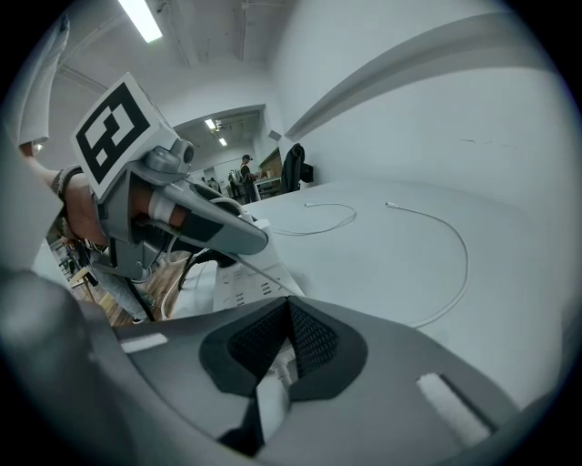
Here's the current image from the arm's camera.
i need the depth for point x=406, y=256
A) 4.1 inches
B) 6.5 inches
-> B)
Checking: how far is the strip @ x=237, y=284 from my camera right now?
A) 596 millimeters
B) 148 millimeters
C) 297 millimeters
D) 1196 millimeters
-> B)
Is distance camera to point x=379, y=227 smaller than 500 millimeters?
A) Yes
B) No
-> A)
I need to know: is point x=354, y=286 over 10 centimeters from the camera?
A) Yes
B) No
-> A)
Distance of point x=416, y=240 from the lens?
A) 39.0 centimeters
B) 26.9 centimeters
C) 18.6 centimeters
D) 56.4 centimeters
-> C)
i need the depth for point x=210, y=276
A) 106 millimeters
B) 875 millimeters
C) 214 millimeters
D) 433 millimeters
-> C)
